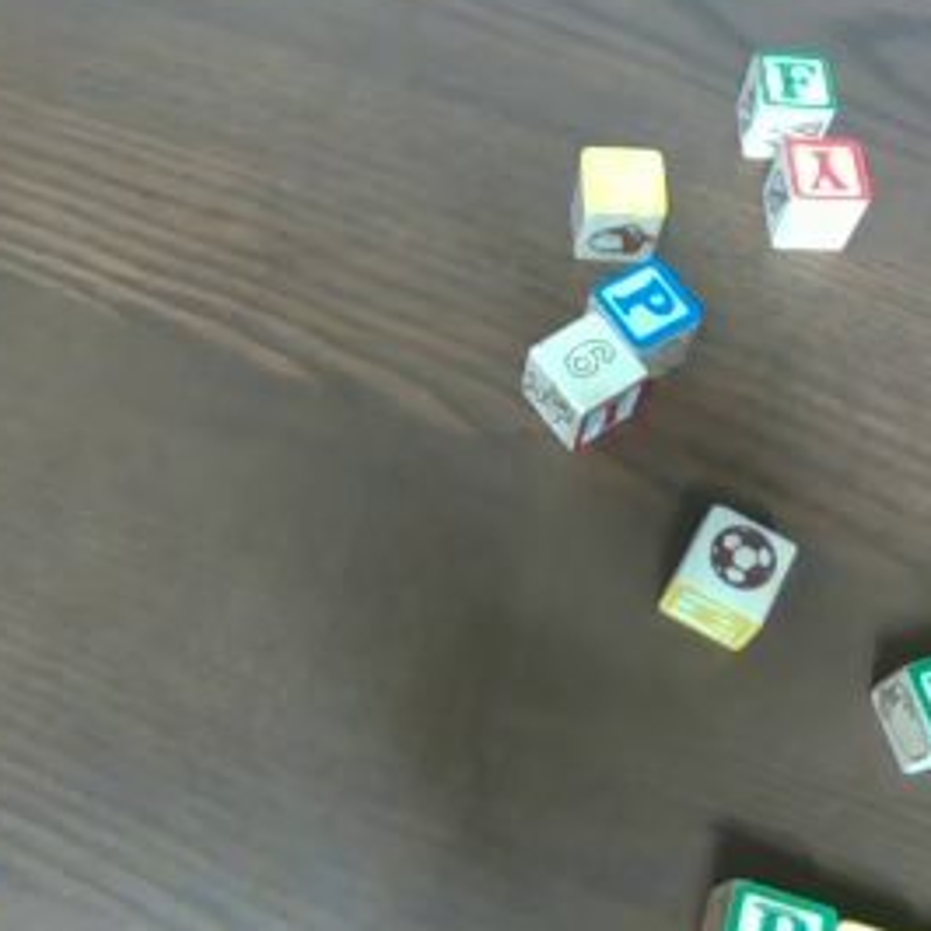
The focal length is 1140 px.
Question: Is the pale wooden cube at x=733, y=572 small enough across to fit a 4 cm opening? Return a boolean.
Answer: True

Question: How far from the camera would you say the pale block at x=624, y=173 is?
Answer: It's about 41.9 cm away.

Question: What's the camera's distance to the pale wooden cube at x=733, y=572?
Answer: I'd say 35.4 cm.

